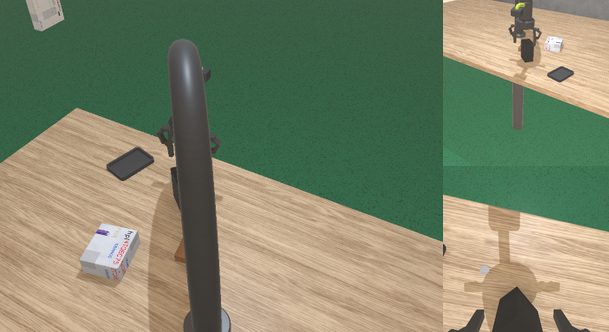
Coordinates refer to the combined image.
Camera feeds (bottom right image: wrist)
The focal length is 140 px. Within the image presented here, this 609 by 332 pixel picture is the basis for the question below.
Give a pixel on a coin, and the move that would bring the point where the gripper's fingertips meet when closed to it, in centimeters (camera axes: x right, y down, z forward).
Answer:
(484, 269), offset (-7.0, -4.0, 8.9)

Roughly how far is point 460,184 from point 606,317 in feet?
3.783

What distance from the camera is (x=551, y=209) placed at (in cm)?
107.3

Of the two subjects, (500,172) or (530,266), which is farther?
(500,172)

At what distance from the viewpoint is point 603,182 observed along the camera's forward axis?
106.9 cm

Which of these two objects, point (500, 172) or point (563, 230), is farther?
point (500, 172)

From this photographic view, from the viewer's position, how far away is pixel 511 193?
103.5 centimetres

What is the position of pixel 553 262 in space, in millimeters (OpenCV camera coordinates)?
(53, 26, 266)

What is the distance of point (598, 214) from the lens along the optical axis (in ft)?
3.621

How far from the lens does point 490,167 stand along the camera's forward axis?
0.998 meters

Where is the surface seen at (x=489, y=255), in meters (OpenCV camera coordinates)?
(-0.069, 0.012, 0.255)

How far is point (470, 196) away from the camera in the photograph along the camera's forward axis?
3.339ft

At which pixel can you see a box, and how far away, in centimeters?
(516,314), 18.0 centimeters

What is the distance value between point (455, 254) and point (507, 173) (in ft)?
3.126

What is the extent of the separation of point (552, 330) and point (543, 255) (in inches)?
6.32

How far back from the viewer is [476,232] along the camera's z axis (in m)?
0.247

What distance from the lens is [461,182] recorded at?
3.276 ft

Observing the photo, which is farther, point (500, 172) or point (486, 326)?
point (500, 172)

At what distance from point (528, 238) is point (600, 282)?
0.556 feet
